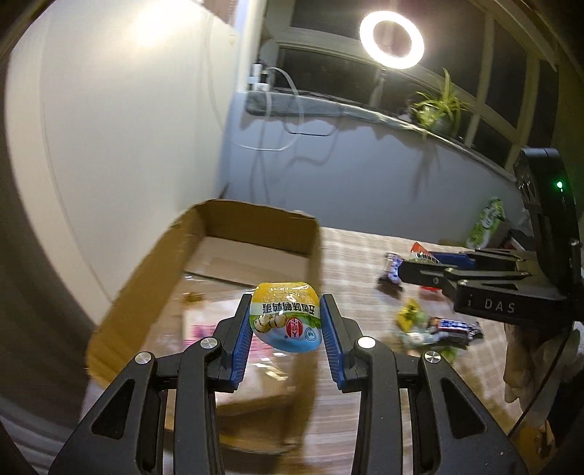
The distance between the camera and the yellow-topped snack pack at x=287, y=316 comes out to 10cm.
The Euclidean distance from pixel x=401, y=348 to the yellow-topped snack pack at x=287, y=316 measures 20cm.
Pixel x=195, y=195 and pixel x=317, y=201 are 47cm apart.
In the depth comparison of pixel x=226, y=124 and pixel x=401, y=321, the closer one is pixel x=401, y=321.
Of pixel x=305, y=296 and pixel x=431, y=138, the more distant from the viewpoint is pixel x=431, y=138.
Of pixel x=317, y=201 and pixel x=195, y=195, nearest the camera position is pixel x=195, y=195.
